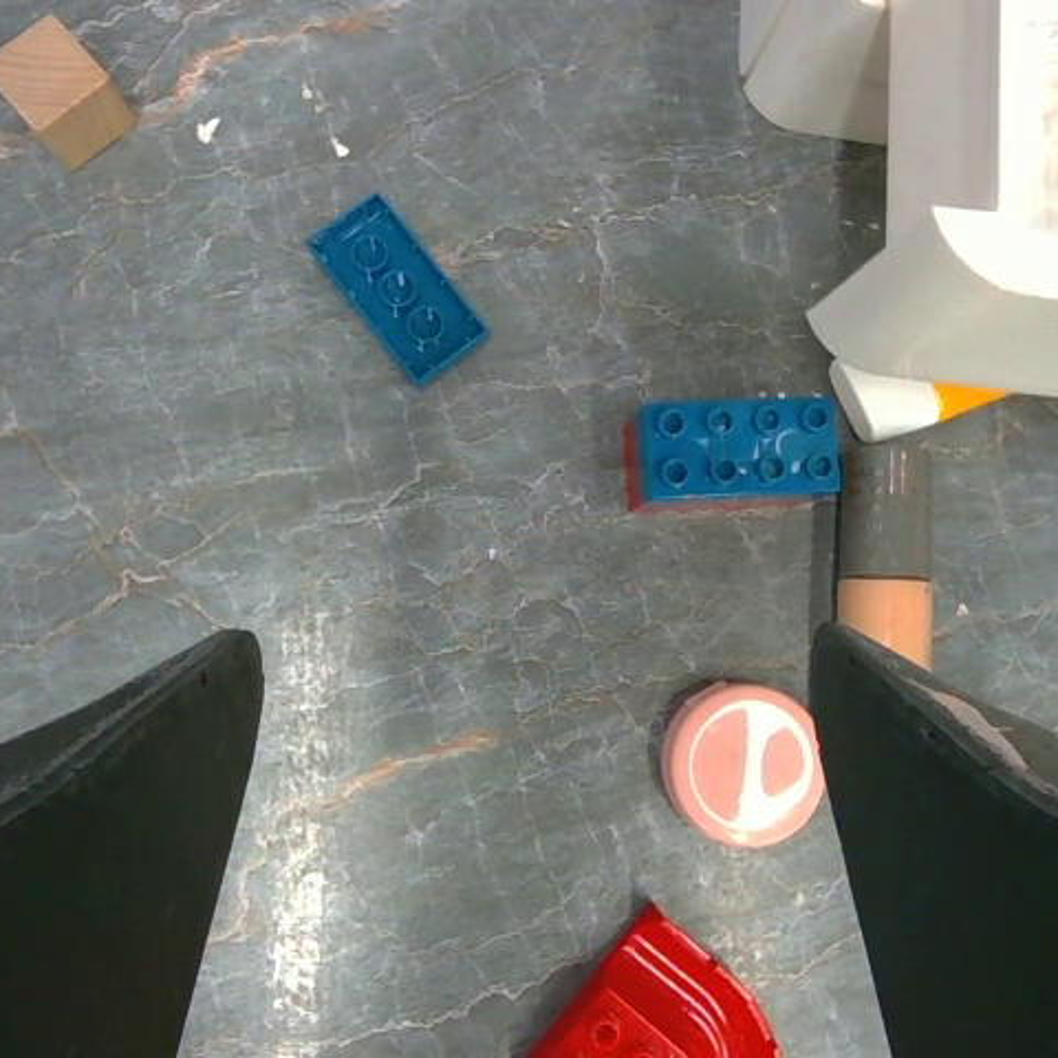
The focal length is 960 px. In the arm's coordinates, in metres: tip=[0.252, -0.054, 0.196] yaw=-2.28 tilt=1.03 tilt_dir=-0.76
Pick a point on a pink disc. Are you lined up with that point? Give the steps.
Pink disc: at (739, 750)
Where the gripper would land if it went straight down: (488, 662)
Offset right in the image ≈ 0.084 m
Offset up in the image ≈ -0.030 m
Image right, in the arm's axes = (cos(yaw), sin(yaw)) = (cos(-2.28), sin(-2.28)) = (-0.651, -0.759)
Image up, in the arm's axes = (-sin(yaw), cos(yaw)) = (0.759, -0.651)
Move = offset right × image right + offset up × image up = 0.084 × (-0.651, -0.759) + (-0.030) × (0.759, -0.651) = (-0.077, -0.044) m
New position = tip + move = (0.252, -0.054) + (-0.077, -0.044) = (0.175, -0.098) m
Length of the move = √((-0.077)² + (-0.044)²) = 0.089 m
Lined up (within 0.02 m)? 0.089 ≥ 0.02, so no
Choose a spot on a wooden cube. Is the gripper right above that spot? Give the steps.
Wooden cube: at (45, 71)
Where the gripper would land if it went straight down: (488, 662)
Offset right in the image ≈ -0.147 m
Offset up in the image ≈ 0.191 m
Image right, in the arm's axes = (cos(yaw), sin(yaw)) = (cos(-2.28), sin(-2.28)) = (-0.651, -0.759)
Image up, in the arm's axes = (-sin(yaw), cos(yaw)) = (0.759, -0.651)
Move = offset right × image right + offset up × image up = -0.147 × (-0.651, -0.759) + 0.191 × (0.759, -0.651) = (0.241, -0.013) m
New position = tip + move = (0.252, -0.054) + (0.241, -0.013) = (0.493, -0.067) m
Length of the move = √(0.241² + (-0.013)²) = 0.241 m
Lined up (within 0.02 m)? 0.241 ≥ 0.02, so no
